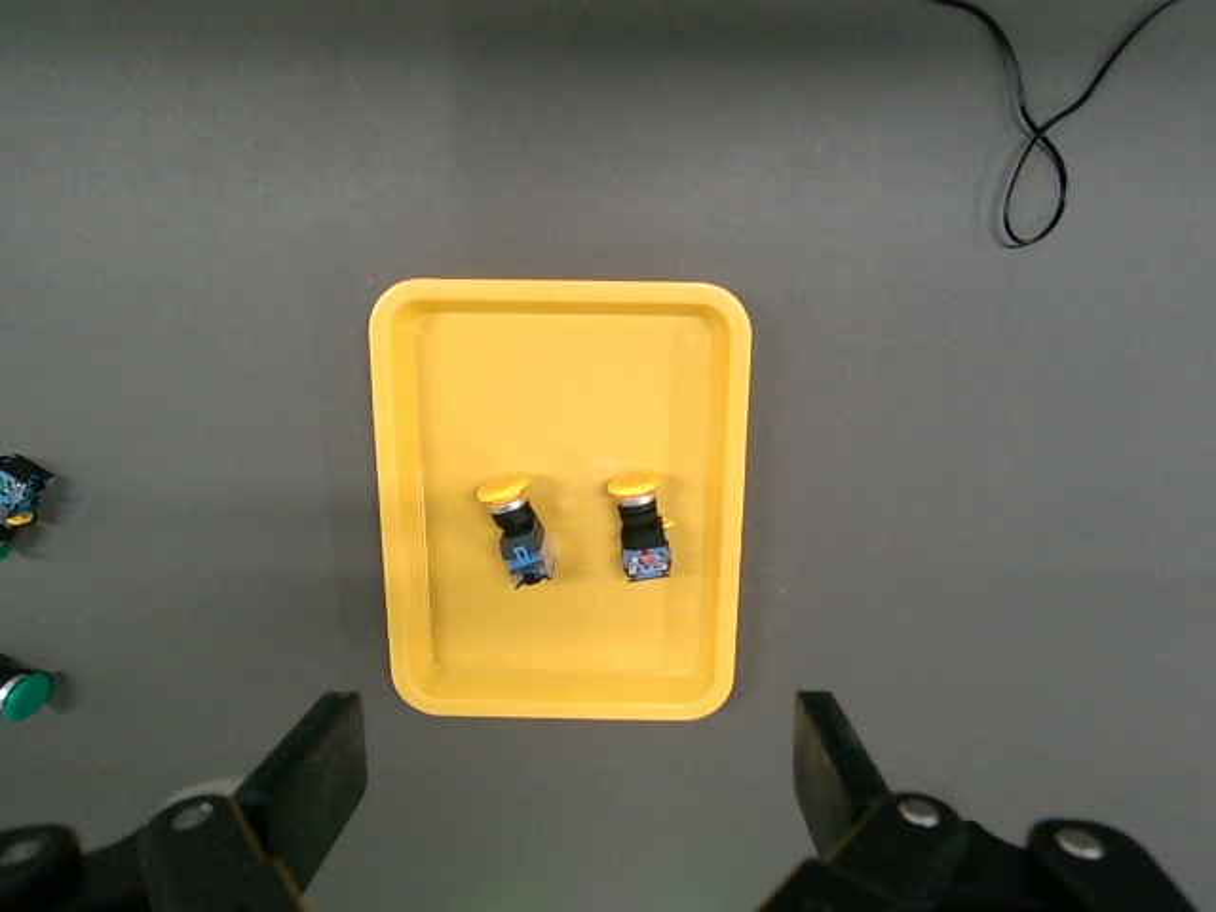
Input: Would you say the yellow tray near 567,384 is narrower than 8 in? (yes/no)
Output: No.
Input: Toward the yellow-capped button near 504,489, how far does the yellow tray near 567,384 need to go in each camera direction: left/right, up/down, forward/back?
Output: 1.7 in to the left / 3.0 in down / 0.7 in back.
